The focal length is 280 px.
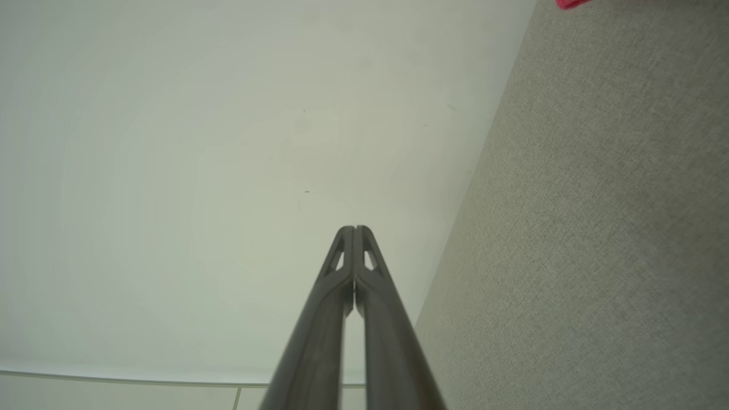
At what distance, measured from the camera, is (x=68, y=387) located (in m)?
0.90

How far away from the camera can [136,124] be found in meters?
0.45

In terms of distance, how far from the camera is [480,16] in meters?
0.36

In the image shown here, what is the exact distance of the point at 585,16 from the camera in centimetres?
17.6

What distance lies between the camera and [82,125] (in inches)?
17.18

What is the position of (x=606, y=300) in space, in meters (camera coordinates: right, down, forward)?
(0.133, 0.052, 0.148)

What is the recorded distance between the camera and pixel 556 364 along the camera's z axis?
179 millimetres

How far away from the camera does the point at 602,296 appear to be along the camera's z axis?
0.493ft

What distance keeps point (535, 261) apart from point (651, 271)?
0.281 feet

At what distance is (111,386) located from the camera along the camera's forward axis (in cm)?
92.2

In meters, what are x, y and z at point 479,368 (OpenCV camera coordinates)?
(0.118, 0.165, 0.280)

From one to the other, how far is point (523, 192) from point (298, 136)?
0.35m

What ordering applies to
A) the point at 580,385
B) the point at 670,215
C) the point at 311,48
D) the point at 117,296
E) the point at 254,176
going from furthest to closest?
the point at 117,296 → the point at 254,176 → the point at 311,48 → the point at 580,385 → the point at 670,215

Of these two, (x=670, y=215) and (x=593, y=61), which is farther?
(x=593, y=61)

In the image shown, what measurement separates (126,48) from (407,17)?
1.288 feet

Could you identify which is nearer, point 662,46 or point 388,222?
point 662,46

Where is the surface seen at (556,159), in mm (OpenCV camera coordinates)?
(138, -33, 196)

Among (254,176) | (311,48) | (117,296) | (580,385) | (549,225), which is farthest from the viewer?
(117,296)

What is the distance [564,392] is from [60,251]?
3.040ft

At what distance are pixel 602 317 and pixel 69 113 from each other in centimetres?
69.3

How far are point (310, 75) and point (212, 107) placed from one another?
0.539ft

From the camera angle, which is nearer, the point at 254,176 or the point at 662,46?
the point at 662,46

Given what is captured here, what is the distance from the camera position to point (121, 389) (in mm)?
923
